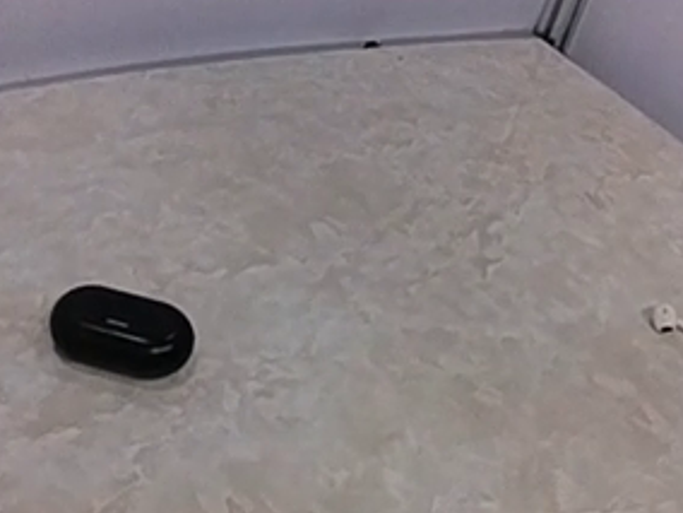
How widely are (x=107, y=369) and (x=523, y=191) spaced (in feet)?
1.067

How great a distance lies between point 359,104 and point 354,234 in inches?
6.27

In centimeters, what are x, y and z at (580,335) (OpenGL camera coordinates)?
(13.6, -4.5, -47.0)

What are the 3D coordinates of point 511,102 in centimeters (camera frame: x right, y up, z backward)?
(13.9, 12.9, -69.0)

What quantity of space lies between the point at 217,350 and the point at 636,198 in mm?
362

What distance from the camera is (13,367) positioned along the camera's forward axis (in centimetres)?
36.4

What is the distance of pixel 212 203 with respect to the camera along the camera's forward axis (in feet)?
1.612

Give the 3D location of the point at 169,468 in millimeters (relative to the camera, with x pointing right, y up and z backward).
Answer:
(-73, -87, -343)

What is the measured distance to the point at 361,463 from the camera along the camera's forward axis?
366 mm

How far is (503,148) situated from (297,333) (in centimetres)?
27.5

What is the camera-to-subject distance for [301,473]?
35.6 cm

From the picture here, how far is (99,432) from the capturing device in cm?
34.9

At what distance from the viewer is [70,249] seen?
17.05 inches

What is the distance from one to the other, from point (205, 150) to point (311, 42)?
234 mm

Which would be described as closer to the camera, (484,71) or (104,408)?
(104,408)

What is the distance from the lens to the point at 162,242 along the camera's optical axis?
454 millimetres

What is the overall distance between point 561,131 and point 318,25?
0.739 feet

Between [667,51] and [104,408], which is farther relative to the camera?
[667,51]

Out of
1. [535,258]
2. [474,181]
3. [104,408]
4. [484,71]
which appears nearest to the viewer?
[104,408]

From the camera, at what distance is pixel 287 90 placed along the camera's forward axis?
61.7 cm

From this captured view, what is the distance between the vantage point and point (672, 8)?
2.541 ft

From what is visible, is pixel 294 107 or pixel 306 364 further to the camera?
pixel 294 107

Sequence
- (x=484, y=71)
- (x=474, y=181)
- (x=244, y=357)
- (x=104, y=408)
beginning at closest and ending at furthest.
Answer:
(x=104, y=408), (x=244, y=357), (x=474, y=181), (x=484, y=71)
